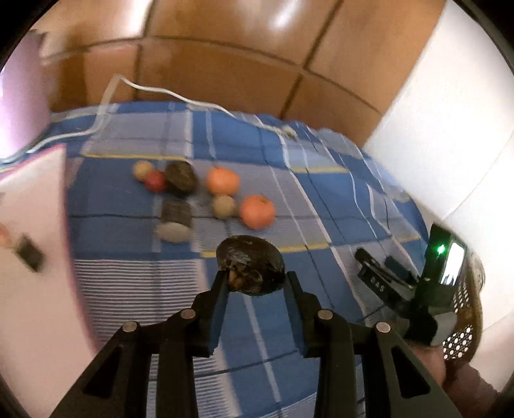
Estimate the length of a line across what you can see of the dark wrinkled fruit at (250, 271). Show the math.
True size ≈ 3.6 cm
Opposite edges: (250, 235), (250, 295)
Apparent size = 295 - 235 = 60 px
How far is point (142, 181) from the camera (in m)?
0.205
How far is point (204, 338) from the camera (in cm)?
6.4
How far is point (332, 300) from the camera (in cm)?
20.0
